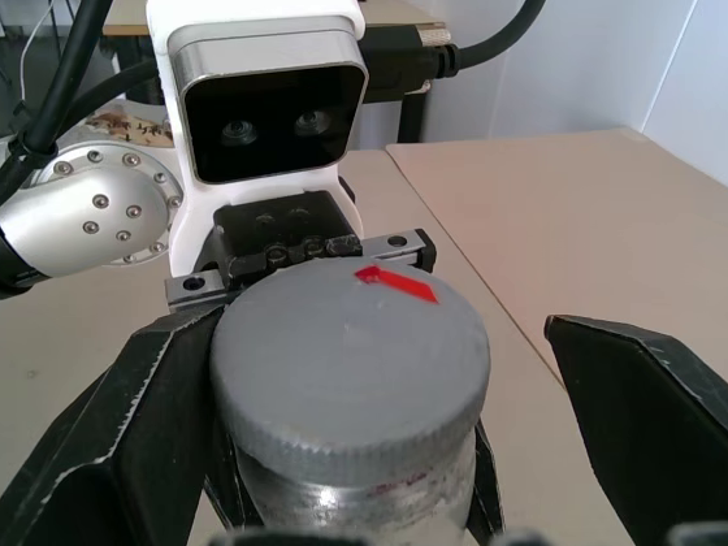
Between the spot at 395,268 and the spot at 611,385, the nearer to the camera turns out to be the spot at 611,385.
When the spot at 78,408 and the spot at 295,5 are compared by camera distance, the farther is the spot at 295,5.
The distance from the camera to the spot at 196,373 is 7.7 centimetres.
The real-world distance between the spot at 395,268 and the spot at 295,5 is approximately 6.0 centimetres.
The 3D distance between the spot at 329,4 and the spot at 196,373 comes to 8.3 centimetres.
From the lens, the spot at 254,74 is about 10.2 centimetres away.
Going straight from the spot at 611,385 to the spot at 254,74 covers 8.6 centimetres.
